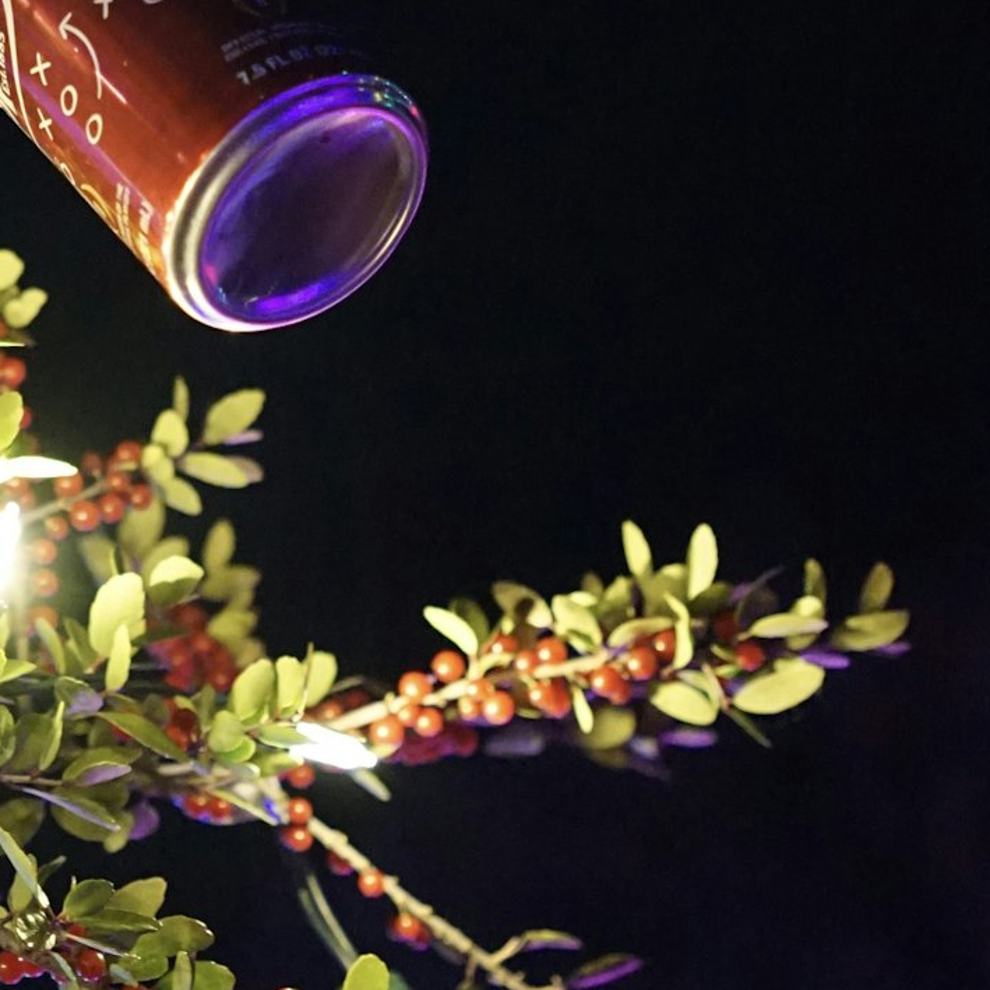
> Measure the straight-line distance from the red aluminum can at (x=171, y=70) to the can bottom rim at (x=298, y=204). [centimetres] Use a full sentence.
The Euclidean distance from the red aluminum can at (x=171, y=70) to the can bottom rim at (x=298, y=204) measures 4 centimetres.
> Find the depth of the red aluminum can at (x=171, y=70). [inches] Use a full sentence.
The camera is separated from the red aluminum can at (x=171, y=70) by 16 inches.
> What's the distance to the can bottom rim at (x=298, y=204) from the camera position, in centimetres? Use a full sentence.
The distance between the lens and the can bottom rim at (x=298, y=204) is 44 centimetres.
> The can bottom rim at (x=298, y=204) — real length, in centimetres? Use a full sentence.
Physically, the can bottom rim at (x=298, y=204) is about 6 centimetres in length.
